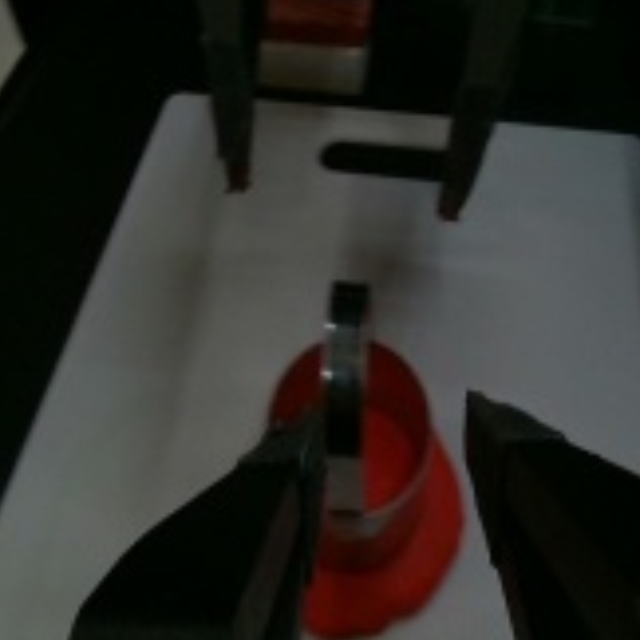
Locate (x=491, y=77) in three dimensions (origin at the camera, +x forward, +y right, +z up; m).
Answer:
(0.194, 0.054, 0.057)

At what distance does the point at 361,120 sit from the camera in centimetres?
37.1

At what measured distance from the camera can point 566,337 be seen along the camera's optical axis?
282 millimetres

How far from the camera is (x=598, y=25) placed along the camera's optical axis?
408 mm

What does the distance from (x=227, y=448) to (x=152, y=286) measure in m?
0.09

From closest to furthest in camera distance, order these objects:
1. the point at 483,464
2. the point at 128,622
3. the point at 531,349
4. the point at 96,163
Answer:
the point at 128,622, the point at 483,464, the point at 531,349, the point at 96,163

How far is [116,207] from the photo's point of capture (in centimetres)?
34.6

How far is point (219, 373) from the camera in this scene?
285 mm

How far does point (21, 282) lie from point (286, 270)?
0.13 meters

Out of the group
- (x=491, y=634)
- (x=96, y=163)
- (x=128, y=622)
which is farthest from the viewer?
(x=96, y=163)

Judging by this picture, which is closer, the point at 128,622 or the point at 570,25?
the point at 128,622

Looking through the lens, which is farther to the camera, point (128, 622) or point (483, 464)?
point (483, 464)

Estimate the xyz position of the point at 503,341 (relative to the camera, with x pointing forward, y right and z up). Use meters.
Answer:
(0.283, 0.086, -0.008)

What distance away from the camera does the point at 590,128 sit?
0.36 m

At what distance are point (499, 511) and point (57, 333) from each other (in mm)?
246

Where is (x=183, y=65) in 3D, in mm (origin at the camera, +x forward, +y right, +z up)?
(412, -88, 123)

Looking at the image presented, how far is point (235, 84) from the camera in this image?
20.5 cm

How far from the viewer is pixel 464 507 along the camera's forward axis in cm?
24.0

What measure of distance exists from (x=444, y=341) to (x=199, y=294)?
12.1 cm

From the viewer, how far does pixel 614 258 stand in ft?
1.00

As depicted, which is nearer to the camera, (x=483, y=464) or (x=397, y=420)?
(x=483, y=464)

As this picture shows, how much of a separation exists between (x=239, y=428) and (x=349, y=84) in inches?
7.57

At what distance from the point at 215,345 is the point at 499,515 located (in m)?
0.20
